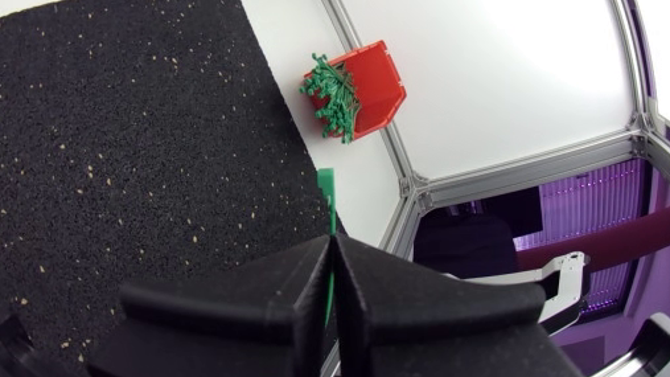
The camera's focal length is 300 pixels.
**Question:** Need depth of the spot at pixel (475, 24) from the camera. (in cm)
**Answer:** 59.5 centimetres

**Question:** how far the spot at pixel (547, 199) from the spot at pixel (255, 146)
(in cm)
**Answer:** 279.1 centimetres

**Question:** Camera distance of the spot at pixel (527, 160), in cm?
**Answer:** 68.0 centimetres

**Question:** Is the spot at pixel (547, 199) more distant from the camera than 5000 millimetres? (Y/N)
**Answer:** N

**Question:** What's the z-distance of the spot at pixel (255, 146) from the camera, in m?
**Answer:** 0.395 metres

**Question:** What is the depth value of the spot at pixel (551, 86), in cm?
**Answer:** 58.2 centimetres

